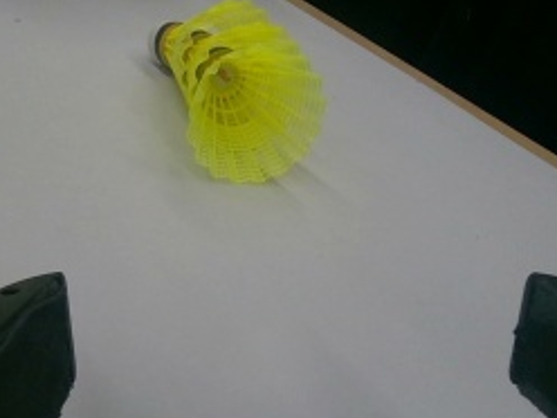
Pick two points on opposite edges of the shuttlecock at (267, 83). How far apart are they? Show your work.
True size ~ 5.9 cm
Opposite edges: (187, 113), (311, 67)
Size in pixels = sqrt((311 - 187)**2 + (113 - 67)**2) = 132 px
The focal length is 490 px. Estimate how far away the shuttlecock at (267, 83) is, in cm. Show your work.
Depth = focal length * true size / size in pixels = 490 * 5.9 / 132 = 21.9 cm
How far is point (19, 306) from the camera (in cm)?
7.7
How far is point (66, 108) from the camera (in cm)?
23.9
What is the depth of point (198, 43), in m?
0.23
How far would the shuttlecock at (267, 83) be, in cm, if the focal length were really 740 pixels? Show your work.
Depth = focal length * true size / size in pixels = 740 * 5.9 / 132 = 33.1 cm
